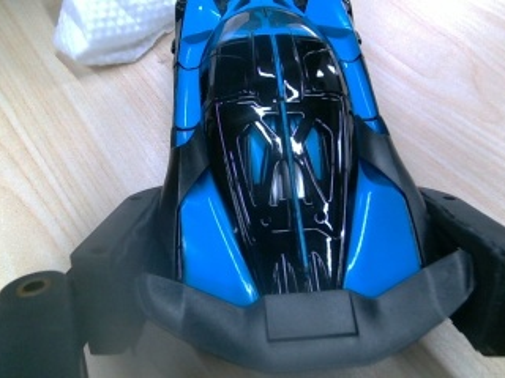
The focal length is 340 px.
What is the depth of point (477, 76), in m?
0.143
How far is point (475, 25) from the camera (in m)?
0.159
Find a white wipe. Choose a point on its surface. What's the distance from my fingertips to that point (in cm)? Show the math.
Where the fingertips would meet: pixel (283, 208), depth ≈ 11.2 cm
White wipe: pixel (109, 29), depth ≈ 14.1 cm
Ahead = object depth − fingertip depth = 14.1 − 11.2 = 2.9 cm
Right of the fingertips ≈ -7.0 cm
Down from the fingertips ≈ -7.3 cm
Straight-line distance = √(ahead² + right² + down²) = √(2.9² + (-7.0)² + (-7.3)²) = 10.5 cm
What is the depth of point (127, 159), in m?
0.124
